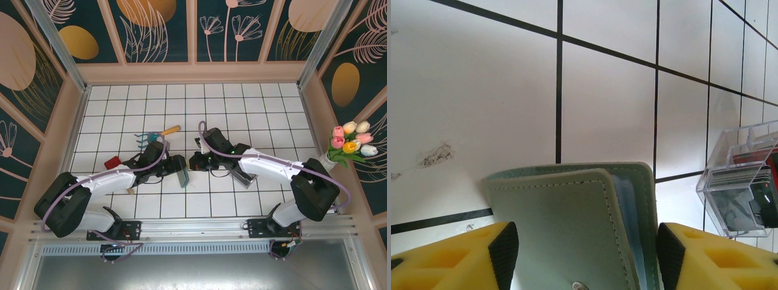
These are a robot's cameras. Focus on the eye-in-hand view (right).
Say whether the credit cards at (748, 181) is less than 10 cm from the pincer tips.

nope

